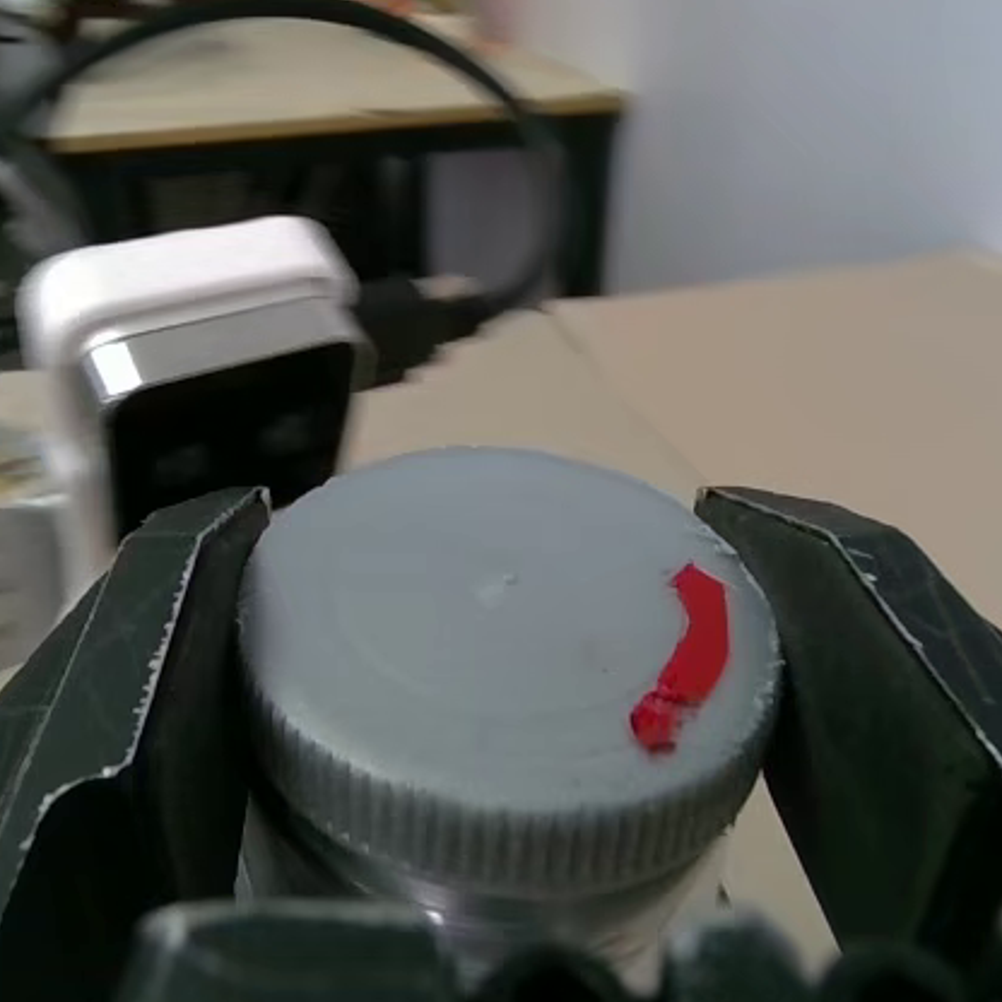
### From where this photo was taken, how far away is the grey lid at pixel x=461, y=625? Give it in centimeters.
7.7 cm

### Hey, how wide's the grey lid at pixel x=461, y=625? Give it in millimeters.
41 mm

